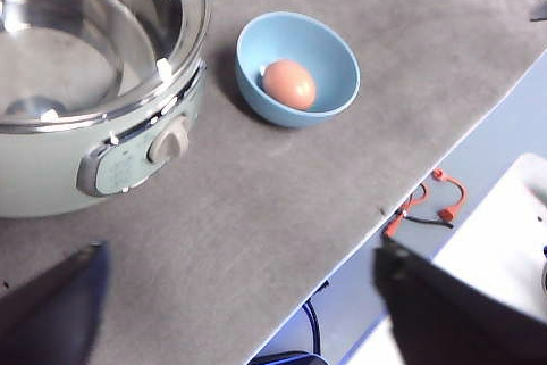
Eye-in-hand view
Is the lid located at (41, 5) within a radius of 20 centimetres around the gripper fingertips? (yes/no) no
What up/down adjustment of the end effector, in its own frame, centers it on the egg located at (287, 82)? down 33 millimetres
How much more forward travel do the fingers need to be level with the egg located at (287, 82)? roughly 342 millimetres
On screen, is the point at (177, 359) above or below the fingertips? below
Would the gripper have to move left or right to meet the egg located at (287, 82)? right
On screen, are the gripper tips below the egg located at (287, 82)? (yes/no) yes
